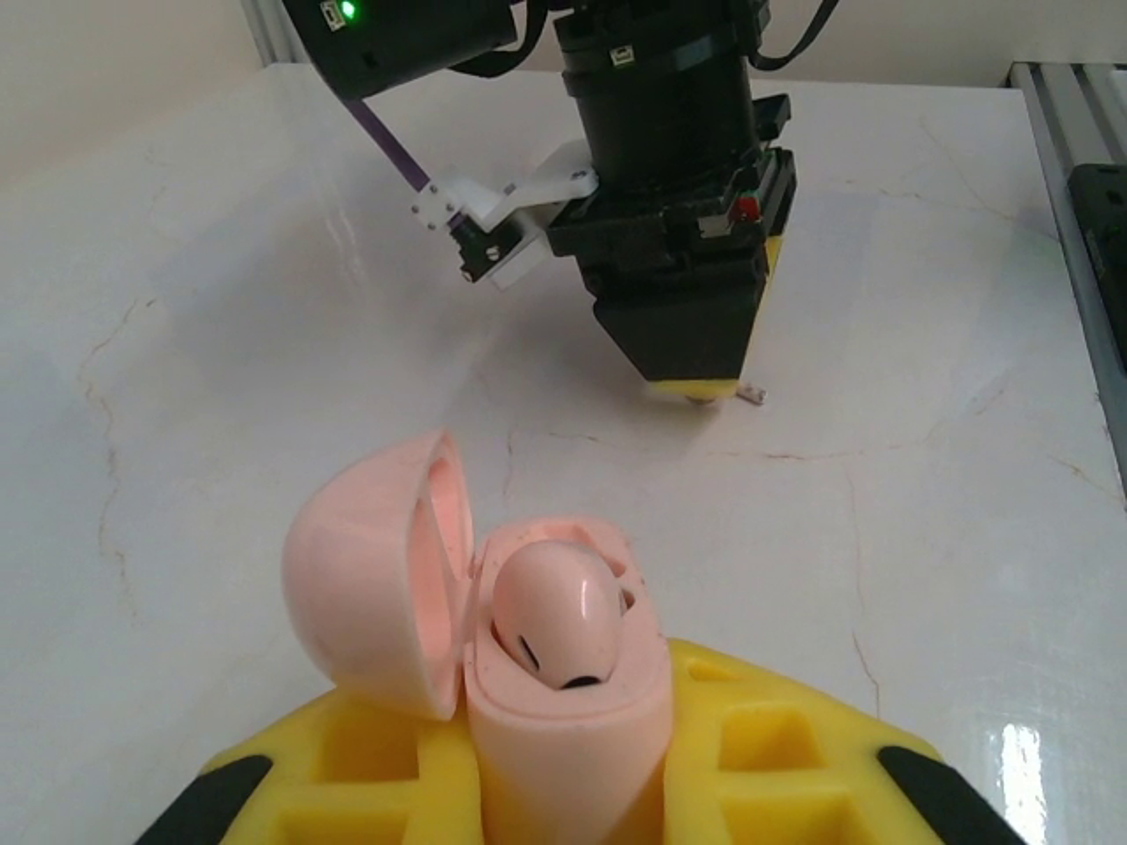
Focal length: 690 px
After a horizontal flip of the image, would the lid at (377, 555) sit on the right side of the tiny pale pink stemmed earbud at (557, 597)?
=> yes
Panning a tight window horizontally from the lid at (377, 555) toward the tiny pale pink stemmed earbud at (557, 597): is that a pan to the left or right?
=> right
